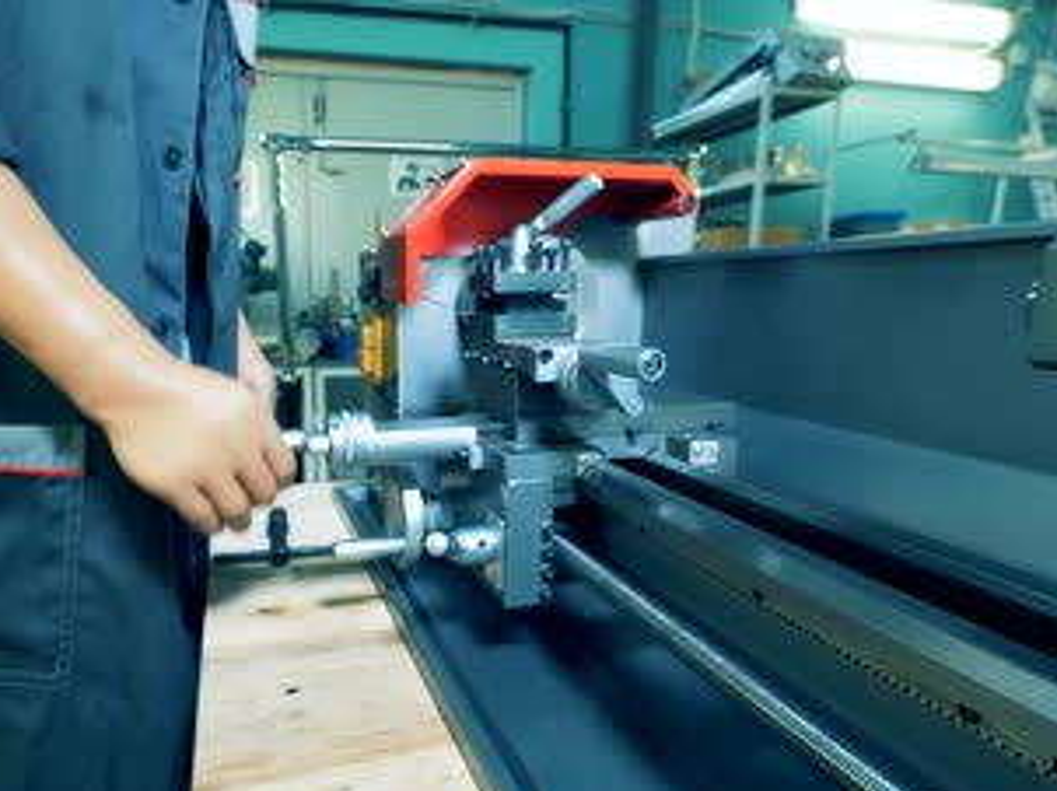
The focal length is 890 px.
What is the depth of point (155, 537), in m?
0.596
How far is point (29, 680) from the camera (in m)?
0.563
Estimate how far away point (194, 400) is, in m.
0.522
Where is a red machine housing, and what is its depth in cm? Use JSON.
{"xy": [512, 204], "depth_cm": 123.9}
